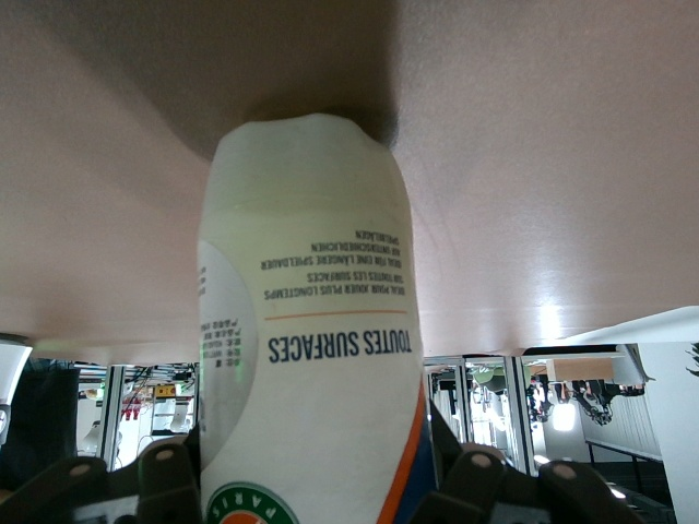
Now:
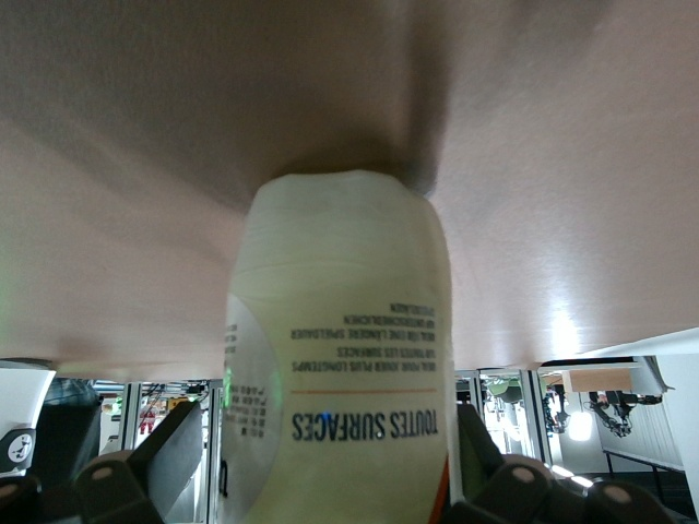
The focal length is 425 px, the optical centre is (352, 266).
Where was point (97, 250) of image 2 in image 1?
[57, 196]
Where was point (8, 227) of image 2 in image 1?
out of view
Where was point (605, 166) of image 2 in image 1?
[574, 101]
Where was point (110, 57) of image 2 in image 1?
out of view
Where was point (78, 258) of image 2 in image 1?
[37, 205]
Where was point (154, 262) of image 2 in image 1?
[119, 213]
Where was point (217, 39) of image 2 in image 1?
out of view
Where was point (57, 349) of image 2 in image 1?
[30, 323]
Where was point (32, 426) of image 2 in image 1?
[7, 402]
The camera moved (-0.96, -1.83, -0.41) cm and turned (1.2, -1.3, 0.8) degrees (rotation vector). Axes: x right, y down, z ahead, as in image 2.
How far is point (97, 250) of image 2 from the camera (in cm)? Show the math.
Same point in image 1: (57, 196)
Lens distortion: small
With the camera's turn undone = (57, 196) rotated by (-1.2, 1.3, -0.8) degrees = (71, 210)
Disparity in y = 210 - 250 = -40 px
Pixels from centre = 210 - 266 = -56 px
Depth = (focal length * move down - pixels from centre * move ahead) / disparity = (425 * (-1.83) - (-56) * (-0.41)) / (-40) = (-777.75 - 22.96) / (-40) = -800.71 / (-40) = 20.0 cm
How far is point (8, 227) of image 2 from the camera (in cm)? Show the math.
Same point in image 1: out of view, so can't triangulate
Depth: about 16.7 cm
